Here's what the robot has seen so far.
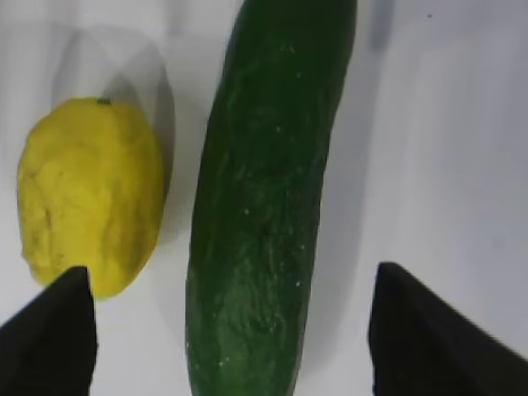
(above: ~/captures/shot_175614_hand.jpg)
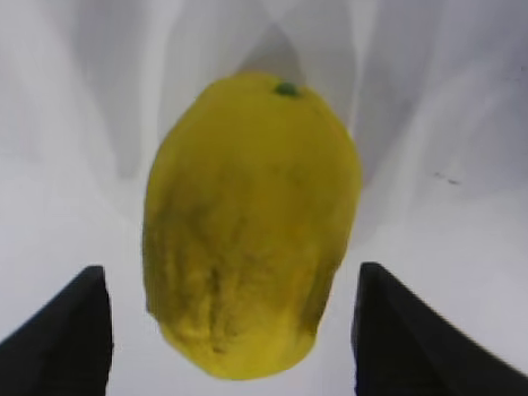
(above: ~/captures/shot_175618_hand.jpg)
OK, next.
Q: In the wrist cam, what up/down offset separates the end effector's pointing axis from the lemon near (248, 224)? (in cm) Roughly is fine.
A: up 3
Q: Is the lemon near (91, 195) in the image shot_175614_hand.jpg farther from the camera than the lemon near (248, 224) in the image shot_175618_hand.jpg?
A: Yep.
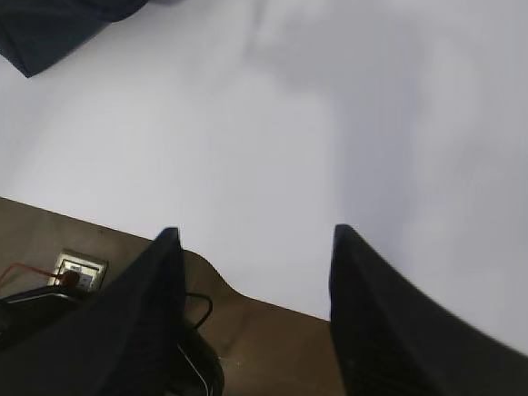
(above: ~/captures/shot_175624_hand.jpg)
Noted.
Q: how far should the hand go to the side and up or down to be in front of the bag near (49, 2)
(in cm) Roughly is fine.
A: left 18, up 4
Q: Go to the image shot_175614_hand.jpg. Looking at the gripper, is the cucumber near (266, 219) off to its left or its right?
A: right
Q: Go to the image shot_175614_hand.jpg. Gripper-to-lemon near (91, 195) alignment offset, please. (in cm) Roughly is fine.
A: left 4, up 0
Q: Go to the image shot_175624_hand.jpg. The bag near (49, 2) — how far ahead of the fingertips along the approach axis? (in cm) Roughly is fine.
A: 33
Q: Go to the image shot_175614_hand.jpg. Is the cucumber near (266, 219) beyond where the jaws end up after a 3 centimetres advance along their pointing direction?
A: Yep.
